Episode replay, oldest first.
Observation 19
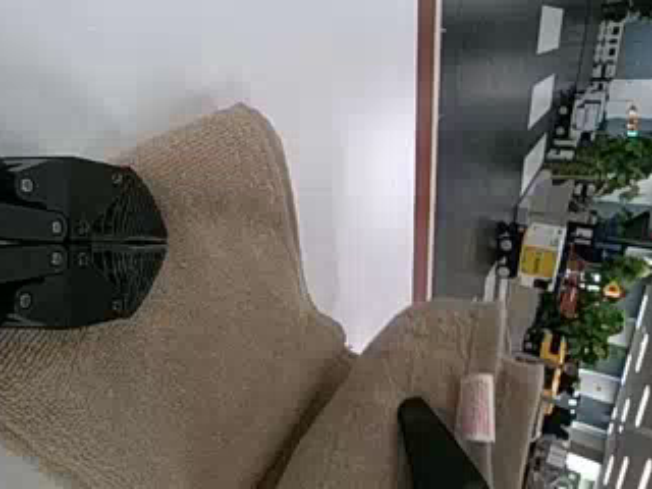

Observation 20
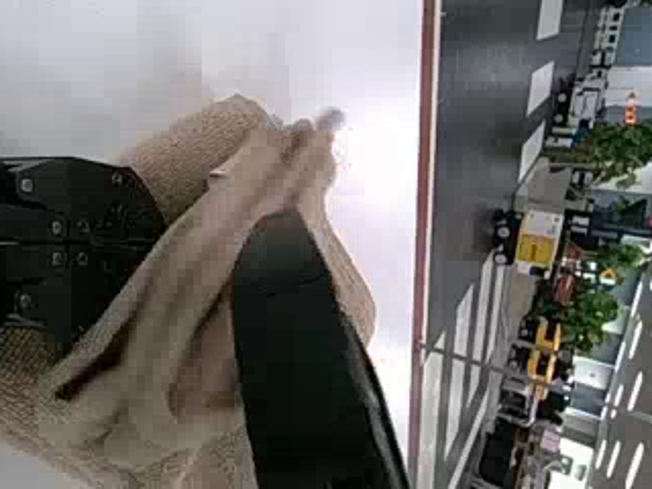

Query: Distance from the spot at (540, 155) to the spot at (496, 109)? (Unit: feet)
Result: 9.6
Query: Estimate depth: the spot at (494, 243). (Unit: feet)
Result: 16.2
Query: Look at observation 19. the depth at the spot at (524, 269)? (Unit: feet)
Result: 17.7
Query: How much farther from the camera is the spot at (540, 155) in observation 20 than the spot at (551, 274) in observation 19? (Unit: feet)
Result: 3.8
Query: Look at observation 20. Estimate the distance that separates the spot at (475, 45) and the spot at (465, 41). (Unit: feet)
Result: 0.7
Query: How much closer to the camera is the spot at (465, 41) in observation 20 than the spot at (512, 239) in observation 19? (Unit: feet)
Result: 8.0
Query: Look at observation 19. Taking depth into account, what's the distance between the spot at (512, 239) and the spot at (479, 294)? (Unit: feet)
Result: 4.2
